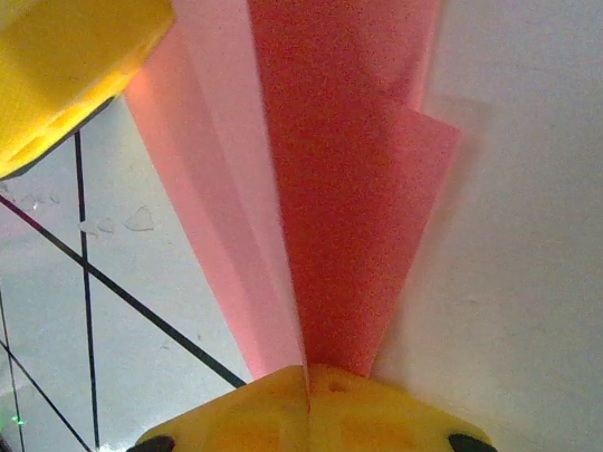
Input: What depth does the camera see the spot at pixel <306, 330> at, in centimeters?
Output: 9 centimeters
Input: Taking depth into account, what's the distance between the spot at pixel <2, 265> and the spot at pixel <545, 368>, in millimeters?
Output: 244 millimeters
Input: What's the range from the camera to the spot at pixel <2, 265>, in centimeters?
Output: 22 centimeters
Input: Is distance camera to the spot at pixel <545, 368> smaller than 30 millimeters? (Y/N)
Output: N
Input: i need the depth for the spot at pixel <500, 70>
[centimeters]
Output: 6 centimeters
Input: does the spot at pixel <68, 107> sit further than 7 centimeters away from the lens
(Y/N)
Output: Y
